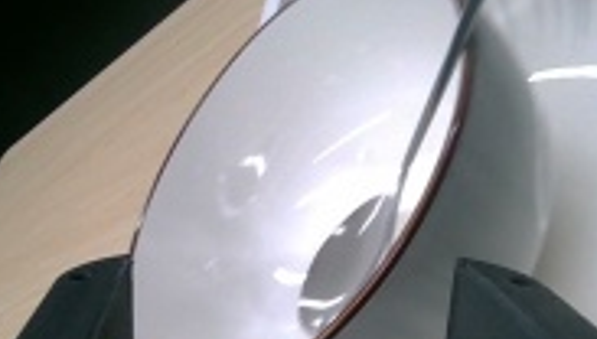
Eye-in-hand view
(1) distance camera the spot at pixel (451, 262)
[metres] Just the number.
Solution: 0.131
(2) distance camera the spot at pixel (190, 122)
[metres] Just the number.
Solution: 0.216
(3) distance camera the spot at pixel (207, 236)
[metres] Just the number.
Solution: 0.212
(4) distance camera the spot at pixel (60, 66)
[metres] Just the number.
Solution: 1.571
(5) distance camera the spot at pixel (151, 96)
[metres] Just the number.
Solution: 0.494
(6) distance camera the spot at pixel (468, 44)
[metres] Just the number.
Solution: 0.141
